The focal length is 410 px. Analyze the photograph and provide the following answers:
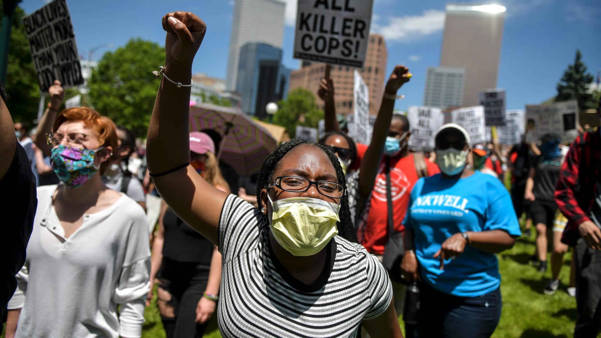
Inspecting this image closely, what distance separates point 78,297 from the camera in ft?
7.36

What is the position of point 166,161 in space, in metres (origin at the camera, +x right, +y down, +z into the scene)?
(-0.52, -0.03, 1.61)

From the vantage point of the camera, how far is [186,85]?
4.88 ft

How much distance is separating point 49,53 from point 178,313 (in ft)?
10.6

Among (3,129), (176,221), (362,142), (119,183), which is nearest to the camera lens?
(3,129)

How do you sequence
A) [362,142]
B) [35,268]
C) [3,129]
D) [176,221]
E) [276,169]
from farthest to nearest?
[362,142] > [176,221] > [35,268] > [276,169] > [3,129]

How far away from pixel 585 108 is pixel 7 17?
152 ft

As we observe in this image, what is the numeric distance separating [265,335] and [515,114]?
13.2 metres

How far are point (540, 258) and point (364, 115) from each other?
13.8 feet

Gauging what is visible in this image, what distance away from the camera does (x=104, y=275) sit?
7.70 ft

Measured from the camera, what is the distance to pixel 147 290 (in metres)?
2.56

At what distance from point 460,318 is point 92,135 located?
2.77 meters

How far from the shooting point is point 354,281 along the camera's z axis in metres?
1.77

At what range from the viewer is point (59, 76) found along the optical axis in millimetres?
4445

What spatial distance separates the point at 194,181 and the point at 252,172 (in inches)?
169

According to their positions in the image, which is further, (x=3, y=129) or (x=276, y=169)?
(x=276, y=169)

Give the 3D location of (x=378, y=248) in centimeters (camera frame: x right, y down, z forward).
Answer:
(70, 71, 368)

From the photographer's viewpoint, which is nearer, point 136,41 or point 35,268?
point 35,268

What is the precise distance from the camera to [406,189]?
12.1 ft

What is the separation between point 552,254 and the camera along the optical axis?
5.90 metres

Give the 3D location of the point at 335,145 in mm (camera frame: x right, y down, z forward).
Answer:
(287, -195, 3348)

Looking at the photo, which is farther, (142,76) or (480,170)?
(142,76)

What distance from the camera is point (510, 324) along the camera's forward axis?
5.25 m
